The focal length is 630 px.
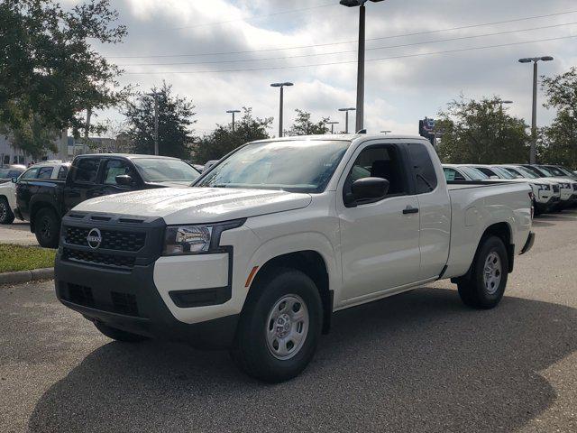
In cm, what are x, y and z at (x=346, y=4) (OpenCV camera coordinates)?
(142, -518, 1538)

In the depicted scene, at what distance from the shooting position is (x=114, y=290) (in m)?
4.27

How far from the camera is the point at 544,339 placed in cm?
582

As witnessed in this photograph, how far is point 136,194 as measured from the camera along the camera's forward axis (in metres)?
5.16

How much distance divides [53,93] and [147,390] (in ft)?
23.5

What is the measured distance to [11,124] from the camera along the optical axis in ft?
37.3

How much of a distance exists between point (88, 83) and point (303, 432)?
355 inches

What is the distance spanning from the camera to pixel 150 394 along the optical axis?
171 inches

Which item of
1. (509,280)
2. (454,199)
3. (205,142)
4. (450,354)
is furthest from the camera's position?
(205,142)

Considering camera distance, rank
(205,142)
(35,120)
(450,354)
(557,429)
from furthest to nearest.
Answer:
(205,142), (35,120), (450,354), (557,429)

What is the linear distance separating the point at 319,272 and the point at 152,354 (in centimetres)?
160

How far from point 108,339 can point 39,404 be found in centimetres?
157

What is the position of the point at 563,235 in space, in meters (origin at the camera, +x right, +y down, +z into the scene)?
(6.63, 0.47, 15.23)

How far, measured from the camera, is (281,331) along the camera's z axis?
15.2ft

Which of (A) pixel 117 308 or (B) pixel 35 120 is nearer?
(A) pixel 117 308

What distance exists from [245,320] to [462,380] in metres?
1.68

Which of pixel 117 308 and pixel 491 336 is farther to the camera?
pixel 491 336

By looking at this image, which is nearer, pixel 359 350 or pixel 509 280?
pixel 359 350

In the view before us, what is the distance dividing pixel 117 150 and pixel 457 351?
179 feet

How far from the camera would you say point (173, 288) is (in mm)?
4078

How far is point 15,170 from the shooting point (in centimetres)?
3133

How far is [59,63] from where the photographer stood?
10320mm

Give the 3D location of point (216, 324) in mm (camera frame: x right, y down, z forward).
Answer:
(-475, 714, 4184)
